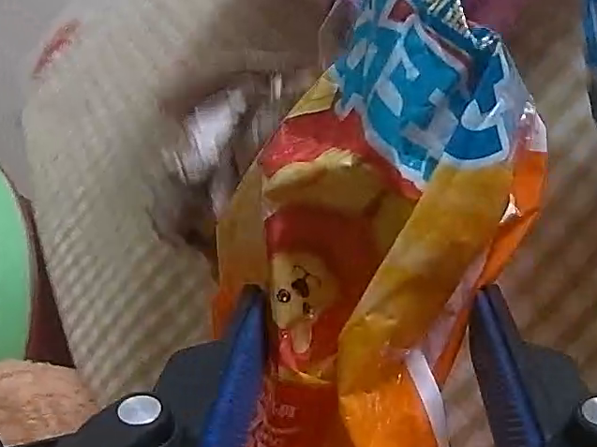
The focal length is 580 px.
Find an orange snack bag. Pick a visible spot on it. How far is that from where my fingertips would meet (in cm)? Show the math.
Where the fingertips would meet: pixel (374, 321), depth ≈ 12.9 cm
Orange snack bag: pixel (369, 261), depth ≈ 10.4 cm
Forward = object depth − fingertip depth = 10.4 − 12.9 = -2.5 cm
Right of the fingertips ≈ -0.1 cm
Down from the fingertips ≈ -1.8 cm
Total distance = √(forward² + right² + down²) = √((-2.5)² + (-0.1)² + (-1.8)²) = 3.1 cm
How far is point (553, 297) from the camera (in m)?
0.16
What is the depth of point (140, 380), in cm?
21.7
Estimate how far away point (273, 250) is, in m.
0.11
